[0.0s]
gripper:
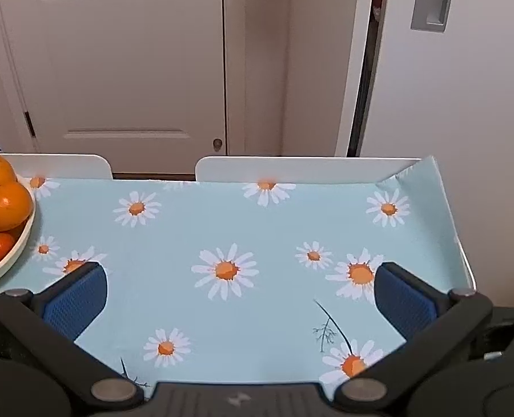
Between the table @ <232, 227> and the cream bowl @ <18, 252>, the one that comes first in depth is the cream bowl.
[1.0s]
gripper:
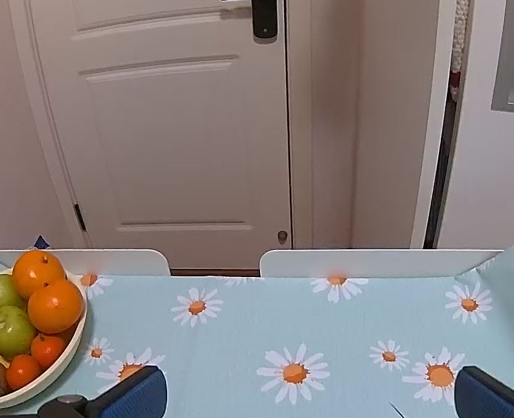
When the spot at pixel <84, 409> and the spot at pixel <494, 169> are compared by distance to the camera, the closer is the spot at pixel <84, 409>.
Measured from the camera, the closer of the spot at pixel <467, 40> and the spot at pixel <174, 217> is the spot at pixel <467, 40>.
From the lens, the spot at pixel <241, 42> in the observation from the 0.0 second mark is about 1248 mm away.
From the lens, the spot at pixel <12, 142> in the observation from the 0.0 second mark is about 1426 mm away.
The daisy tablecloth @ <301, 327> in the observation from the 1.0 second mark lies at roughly 434 mm from the camera.
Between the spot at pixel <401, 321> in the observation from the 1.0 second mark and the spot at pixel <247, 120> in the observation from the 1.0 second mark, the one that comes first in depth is the spot at pixel <401, 321> in the observation from the 1.0 second mark.
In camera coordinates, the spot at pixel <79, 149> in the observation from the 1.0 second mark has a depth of 1430 mm.
